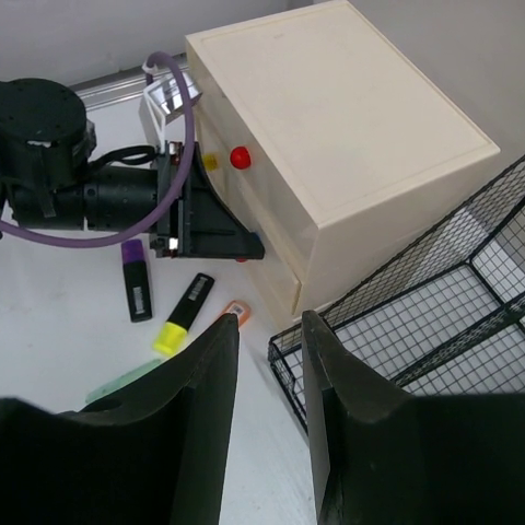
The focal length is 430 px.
Input: Suppose the purple cap @ (131, 252) and the red knob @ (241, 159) were aligned directly in front of the lens, one behind the other. Which would hide the other, the purple cap @ (131, 252) or the red knob?
Output: the red knob
Input: To place a cup beside the red knob on the side away from the purple cap @ (131, 252), should it go left or right of the red knob in the image?
Output: right
Input: If a sonar at the camera pinged, whose echo would come back last, the red knob or the purple cap @ (131, 252)?
Output: the purple cap
Input: Which object has less sideways clearance from the picture's left border, the red knob or the purple cap @ (131, 252)?
Output: the purple cap
Input: Taking the top-left corner as the origin, which would have the minimum y pixel coordinate, the red knob or the yellow cap @ (167, 343)?
Output: the red knob
